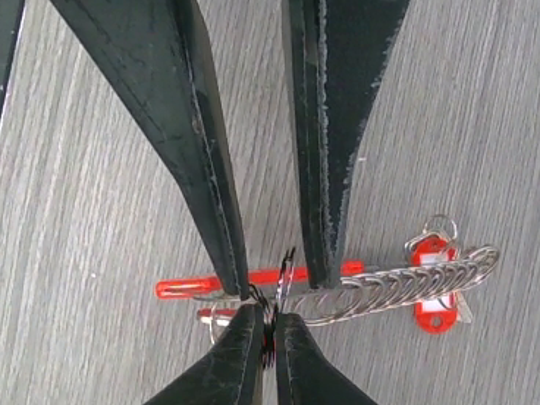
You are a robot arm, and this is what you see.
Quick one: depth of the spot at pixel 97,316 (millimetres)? 276 mm
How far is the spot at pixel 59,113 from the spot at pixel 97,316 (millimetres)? 98 mm
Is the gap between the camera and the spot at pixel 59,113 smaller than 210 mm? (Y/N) N
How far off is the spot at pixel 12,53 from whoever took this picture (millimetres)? 278 mm
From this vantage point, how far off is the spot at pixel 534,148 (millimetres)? 296 mm
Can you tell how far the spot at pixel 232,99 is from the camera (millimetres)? 285 mm
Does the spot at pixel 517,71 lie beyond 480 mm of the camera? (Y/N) N
